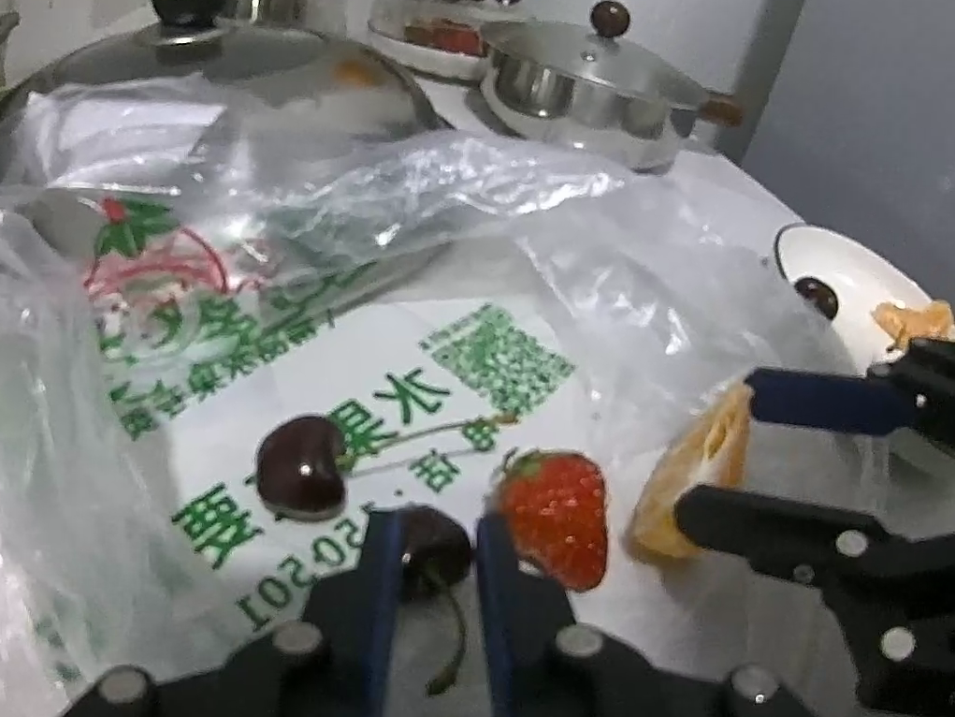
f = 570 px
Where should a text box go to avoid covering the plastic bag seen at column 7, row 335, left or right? right
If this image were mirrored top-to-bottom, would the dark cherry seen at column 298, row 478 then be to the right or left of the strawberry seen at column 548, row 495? left
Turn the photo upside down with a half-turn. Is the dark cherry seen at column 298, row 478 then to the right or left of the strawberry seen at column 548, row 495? right
